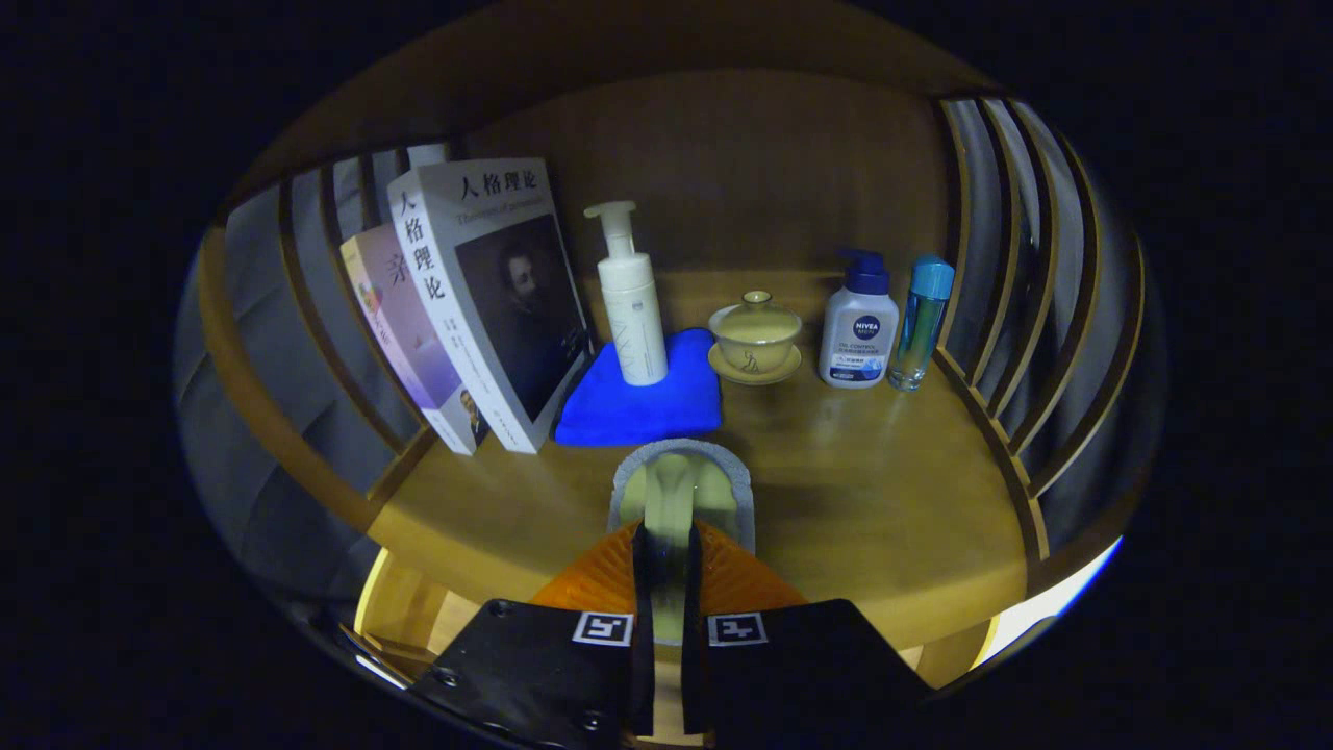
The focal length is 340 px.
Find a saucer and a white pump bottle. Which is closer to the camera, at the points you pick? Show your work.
Saucer: at (756, 379), depth ≈ 29.2 cm
White pump bottle: at (633, 307), depth ≈ 26.1 cm
Depths: 26.1 < 29.2
Closer to the camera: white pump bottle
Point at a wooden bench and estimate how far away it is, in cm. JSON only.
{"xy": [864, 490], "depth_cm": 20.5}
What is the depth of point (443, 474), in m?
0.256
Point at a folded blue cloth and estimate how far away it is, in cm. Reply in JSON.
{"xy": [667, 408], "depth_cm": 27.0}
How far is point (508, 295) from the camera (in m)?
0.228
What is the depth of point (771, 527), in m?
0.195
